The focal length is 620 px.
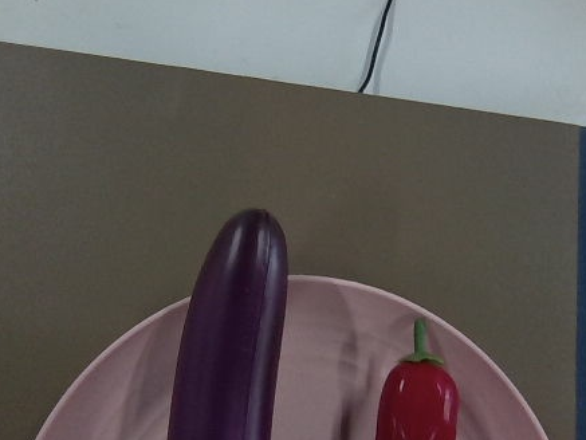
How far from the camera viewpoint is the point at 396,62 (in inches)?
20.05

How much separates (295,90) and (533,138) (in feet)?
0.447

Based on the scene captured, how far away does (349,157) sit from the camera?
1.125 ft

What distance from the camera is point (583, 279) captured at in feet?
1.021

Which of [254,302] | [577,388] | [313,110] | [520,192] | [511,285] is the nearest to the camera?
[254,302]

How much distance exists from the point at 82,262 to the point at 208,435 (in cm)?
13.0

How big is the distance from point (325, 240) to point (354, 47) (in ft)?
0.811

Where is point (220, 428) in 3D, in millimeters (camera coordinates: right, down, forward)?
(-28, 79, 234)

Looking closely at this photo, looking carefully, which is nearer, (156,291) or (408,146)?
(156,291)

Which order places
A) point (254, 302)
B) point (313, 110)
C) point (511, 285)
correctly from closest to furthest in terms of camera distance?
1. point (254, 302)
2. point (511, 285)
3. point (313, 110)

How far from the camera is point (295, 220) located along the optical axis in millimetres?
328

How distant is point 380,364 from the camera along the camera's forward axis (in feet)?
0.944

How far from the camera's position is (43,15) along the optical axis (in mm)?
526

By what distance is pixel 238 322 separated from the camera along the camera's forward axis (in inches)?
9.65

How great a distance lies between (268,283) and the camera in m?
0.253

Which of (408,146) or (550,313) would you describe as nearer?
(550,313)

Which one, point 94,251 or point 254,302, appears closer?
point 254,302

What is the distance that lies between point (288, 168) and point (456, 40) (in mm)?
254

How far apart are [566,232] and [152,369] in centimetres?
21.9

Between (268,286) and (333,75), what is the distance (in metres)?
0.291

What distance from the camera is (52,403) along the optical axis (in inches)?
11.51

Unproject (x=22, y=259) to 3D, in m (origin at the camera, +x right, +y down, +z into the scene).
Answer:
(-0.138, 0.020, 0.322)

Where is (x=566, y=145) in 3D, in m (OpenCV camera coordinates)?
(0.152, -0.041, 0.344)
